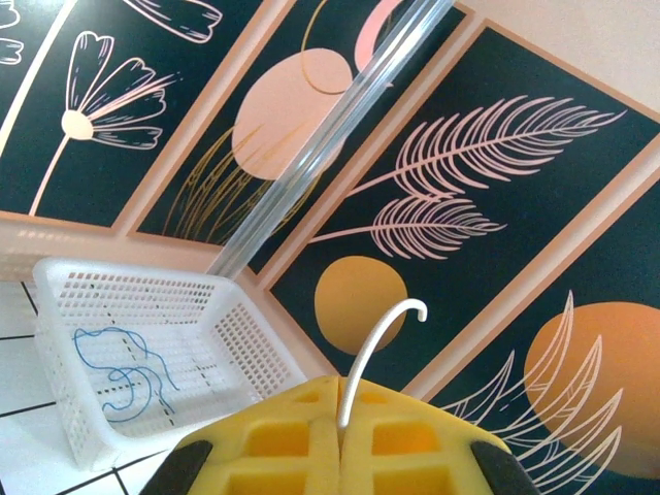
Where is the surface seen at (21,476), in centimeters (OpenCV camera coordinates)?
(-29.0, 21.5, 38.3)

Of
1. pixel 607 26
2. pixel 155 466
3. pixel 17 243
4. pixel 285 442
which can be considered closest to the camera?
pixel 285 442

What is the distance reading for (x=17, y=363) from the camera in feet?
1.523

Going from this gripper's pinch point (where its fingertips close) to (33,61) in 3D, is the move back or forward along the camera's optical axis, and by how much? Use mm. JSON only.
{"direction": "forward", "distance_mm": 302}

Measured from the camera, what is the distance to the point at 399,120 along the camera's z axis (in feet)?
2.377

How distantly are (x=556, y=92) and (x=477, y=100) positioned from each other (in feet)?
0.373

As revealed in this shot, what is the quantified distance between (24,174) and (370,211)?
19.91 inches

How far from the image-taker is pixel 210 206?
2.342 ft

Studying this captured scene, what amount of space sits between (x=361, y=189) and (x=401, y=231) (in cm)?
11.1

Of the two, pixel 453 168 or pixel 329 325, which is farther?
pixel 329 325

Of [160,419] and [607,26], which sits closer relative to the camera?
[160,419]

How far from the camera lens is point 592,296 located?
22.52 inches

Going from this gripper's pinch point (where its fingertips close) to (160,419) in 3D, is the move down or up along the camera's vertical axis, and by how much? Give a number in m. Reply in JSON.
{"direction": "down", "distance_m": 0.187}

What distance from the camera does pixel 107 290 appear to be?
21.87 inches

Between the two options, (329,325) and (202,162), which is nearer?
(202,162)

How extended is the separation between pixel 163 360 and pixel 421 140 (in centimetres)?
55.0

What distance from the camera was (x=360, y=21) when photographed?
25.29 inches

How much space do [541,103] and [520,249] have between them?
22.7 cm

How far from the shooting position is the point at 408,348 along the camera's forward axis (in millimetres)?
684

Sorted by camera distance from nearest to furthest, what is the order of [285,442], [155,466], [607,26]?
[285,442], [155,466], [607,26]

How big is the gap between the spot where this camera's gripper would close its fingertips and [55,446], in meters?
0.470

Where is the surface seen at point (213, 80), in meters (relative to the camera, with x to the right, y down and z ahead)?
(-0.153, -0.227, 0.545)

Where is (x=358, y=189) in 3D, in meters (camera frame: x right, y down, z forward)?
(0.056, -0.111, 0.749)

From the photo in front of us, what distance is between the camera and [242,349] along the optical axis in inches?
27.62

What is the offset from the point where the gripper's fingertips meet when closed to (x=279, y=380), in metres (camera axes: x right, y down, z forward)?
(-0.079, 0.177, 0.566)

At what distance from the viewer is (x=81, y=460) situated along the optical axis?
0.412 meters

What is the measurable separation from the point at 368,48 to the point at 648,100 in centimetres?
42.3
